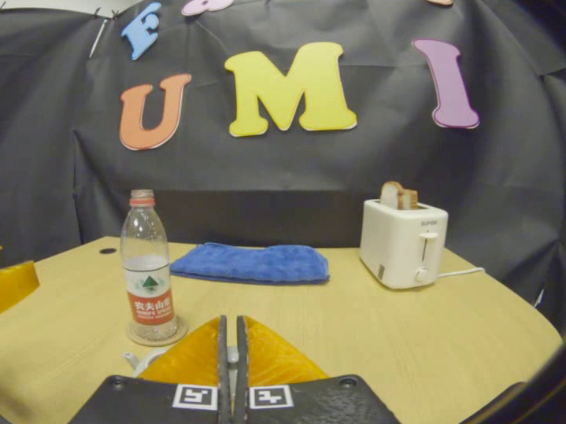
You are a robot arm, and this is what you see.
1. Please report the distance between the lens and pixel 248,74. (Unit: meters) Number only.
0.727
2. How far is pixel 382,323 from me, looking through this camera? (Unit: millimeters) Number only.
351
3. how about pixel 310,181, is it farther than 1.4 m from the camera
No.
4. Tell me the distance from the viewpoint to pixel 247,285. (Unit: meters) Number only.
0.512
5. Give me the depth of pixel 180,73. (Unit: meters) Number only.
0.793
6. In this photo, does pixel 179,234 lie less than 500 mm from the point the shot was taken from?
No.
